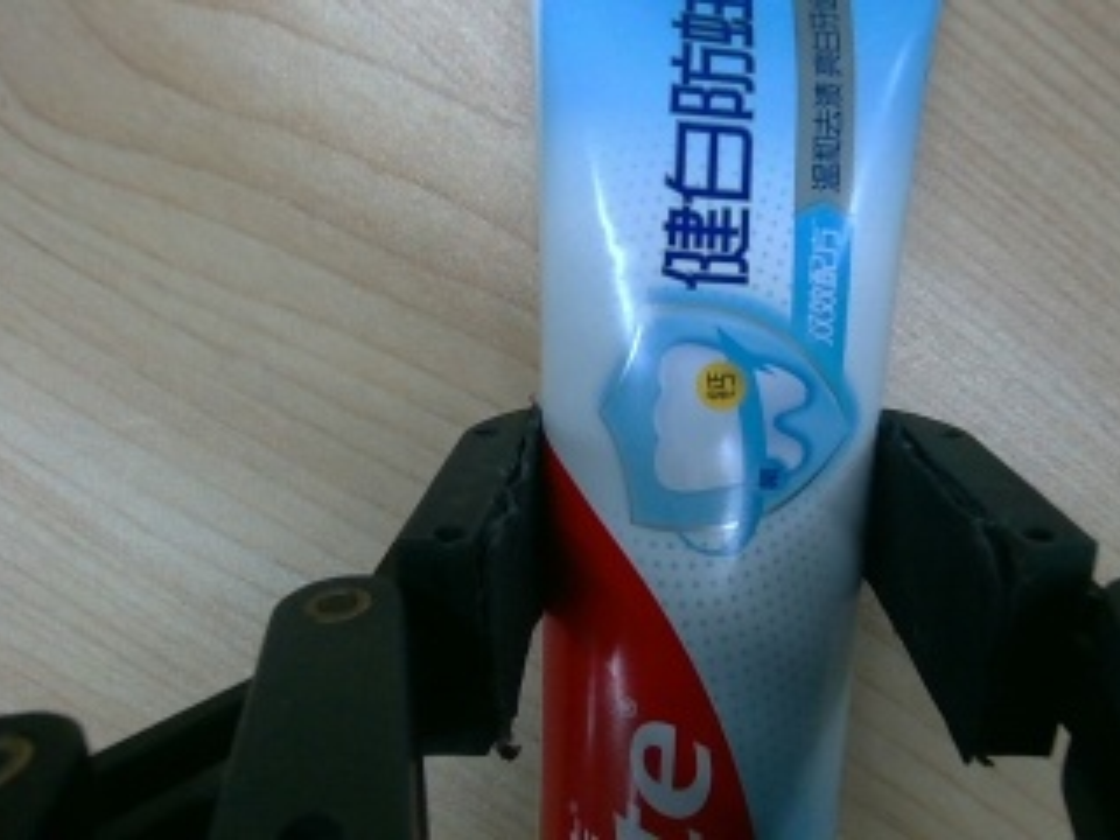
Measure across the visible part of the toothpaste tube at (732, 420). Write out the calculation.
Physical size: about 3.5 cm
Opposite edges: (547, 420), (873, 420)
Size in the image = 873 - 547 = 326 px
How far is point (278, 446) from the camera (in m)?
0.116
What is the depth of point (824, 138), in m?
0.094
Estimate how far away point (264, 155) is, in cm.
11.3
